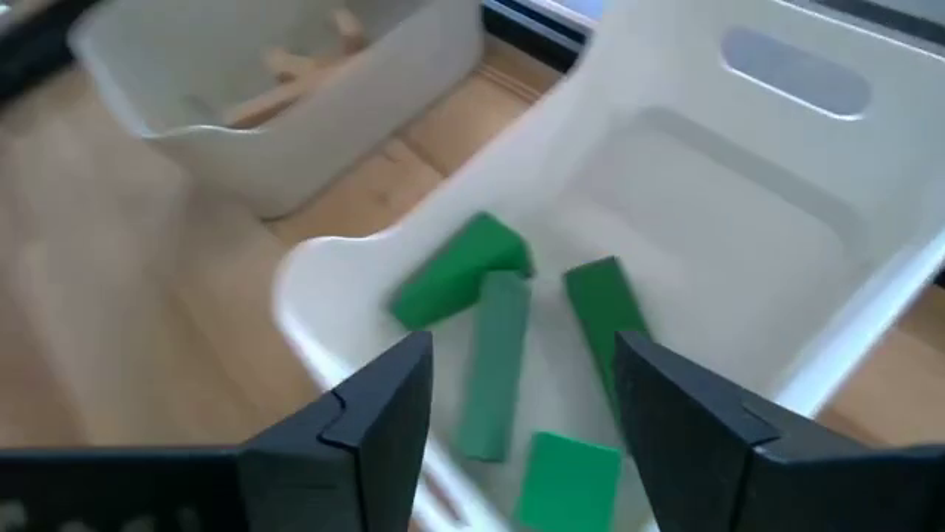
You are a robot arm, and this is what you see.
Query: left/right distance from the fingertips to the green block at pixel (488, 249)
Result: 0.8cm to the left
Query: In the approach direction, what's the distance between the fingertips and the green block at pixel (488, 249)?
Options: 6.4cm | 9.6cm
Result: 9.6cm
